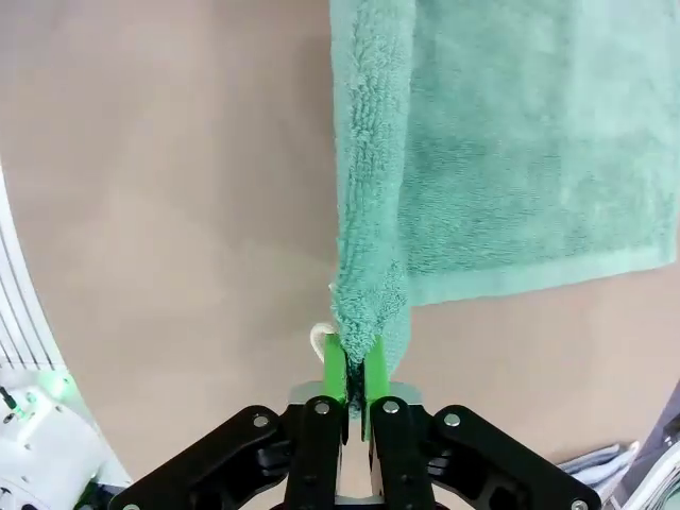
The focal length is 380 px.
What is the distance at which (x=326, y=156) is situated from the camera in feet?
0.620

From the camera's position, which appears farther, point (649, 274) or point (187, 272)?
point (649, 274)

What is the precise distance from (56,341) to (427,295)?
0.258 meters

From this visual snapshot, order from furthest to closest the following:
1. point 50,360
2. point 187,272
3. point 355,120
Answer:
point 50,360 → point 187,272 → point 355,120

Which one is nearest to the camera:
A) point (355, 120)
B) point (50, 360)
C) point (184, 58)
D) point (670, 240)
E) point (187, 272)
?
point (355, 120)

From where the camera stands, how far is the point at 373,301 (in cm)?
13.2

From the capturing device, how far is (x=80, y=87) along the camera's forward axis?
0.159 m

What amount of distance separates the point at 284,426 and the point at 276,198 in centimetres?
12.5

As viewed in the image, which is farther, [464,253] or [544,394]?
[544,394]

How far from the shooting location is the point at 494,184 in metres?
0.199

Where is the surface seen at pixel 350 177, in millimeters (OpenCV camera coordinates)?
(3, -28, 126)

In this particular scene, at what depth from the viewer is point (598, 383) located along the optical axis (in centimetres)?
27.9

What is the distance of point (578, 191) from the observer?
0.670 feet

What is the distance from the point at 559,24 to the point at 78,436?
63.8cm

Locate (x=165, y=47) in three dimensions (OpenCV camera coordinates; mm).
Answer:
(-89, -108, 158)

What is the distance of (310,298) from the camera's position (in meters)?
0.220

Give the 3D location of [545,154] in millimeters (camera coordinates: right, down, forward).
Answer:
(117, -62, 193)

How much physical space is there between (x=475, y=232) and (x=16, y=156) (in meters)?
0.281

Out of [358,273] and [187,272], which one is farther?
[187,272]

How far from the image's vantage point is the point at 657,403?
1.035ft

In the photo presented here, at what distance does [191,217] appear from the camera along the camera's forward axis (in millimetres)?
195

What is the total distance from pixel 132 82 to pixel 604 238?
302 mm

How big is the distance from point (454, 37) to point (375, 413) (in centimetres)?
17.6
